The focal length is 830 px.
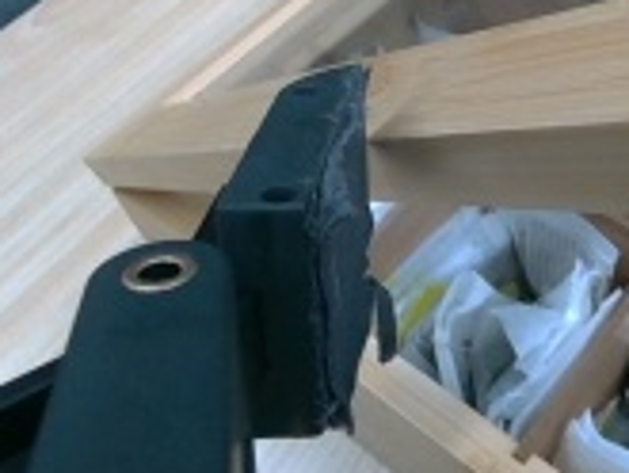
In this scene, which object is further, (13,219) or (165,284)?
(13,219)

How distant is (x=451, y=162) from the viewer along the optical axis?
10.2 centimetres

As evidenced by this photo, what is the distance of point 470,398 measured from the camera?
0.230 m

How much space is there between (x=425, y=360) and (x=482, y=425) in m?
0.039

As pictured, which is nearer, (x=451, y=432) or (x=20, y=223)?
(x=451, y=432)

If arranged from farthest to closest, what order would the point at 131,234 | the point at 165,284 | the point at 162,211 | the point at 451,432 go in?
the point at 131,234
the point at 162,211
the point at 451,432
the point at 165,284

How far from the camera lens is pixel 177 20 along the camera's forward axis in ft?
1.397

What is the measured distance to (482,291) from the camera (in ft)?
0.748

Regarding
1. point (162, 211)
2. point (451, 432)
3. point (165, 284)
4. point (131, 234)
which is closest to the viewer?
point (165, 284)

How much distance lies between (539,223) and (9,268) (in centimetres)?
21.9

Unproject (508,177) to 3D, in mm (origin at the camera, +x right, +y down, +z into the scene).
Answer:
(23, -7, 96)

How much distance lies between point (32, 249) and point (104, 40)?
123 millimetres

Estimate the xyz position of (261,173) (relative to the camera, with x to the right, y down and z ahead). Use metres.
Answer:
(-0.005, -0.007, 0.086)

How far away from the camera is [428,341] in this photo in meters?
0.238

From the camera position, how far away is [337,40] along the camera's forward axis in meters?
0.290

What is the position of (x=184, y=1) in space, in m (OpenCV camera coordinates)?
(-0.065, -0.120, 0.432)

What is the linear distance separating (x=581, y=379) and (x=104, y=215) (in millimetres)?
222

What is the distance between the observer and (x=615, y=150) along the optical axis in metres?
0.080

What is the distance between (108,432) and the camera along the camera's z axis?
59 mm

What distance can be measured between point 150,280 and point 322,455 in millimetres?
218

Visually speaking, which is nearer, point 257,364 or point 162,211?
point 257,364

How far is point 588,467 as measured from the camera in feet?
0.633
